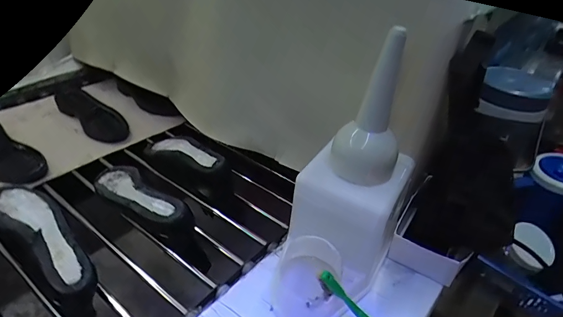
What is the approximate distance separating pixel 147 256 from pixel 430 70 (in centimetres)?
65.0

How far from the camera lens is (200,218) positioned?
0.781 metres

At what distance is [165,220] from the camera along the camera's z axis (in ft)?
1.921

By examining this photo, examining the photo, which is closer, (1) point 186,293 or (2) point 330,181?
(2) point 330,181

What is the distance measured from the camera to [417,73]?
0.519 m

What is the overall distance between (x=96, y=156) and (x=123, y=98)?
28.2 cm

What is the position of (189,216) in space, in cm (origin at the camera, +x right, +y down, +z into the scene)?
(-15.4, 9.7, 61.9)

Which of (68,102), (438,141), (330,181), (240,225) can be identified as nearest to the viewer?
(330,181)

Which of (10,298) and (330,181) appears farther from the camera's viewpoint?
(10,298)

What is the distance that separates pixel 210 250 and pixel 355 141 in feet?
1.083

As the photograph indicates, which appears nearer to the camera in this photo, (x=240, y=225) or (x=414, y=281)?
(x=414, y=281)

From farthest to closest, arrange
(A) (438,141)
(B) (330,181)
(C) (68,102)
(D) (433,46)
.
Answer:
(C) (68,102) > (A) (438,141) > (B) (330,181) > (D) (433,46)

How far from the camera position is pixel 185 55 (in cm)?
76.3

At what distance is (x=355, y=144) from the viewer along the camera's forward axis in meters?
0.500

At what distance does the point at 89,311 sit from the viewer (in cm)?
59.3

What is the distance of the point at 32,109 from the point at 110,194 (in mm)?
518

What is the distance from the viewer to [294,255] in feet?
1.787

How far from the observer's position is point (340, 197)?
0.488 meters

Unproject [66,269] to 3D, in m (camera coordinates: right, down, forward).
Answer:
(-0.303, 0.156, 0.526)

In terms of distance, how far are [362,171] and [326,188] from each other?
0.056m

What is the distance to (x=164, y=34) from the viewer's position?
0.787 meters

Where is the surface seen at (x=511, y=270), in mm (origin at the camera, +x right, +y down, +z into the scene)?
(454, 221, 734)

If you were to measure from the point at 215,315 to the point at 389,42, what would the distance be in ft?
1.396
